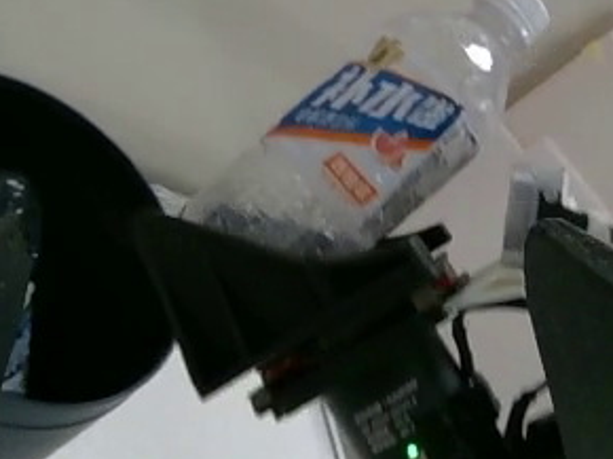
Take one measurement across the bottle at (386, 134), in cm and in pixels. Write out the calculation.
Real size ≈ 6.7 cm
Edges: (332, 74), (437, 191)
Size in pixels = √((437 - 332)² + (191 - 74)²) = 157 px
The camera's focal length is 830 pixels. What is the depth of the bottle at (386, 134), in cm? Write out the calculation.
Distance = focal length × real size / size in pixels = 830 × 6.7 / 157 = 35.4 cm
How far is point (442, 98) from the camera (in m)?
0.345
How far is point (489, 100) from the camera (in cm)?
35.5
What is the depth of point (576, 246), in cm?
12.5
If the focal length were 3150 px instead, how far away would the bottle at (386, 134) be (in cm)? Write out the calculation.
Distance = focal length × real size / size in pixels = 3150 × 6.7 / 157 = 134.4 cm
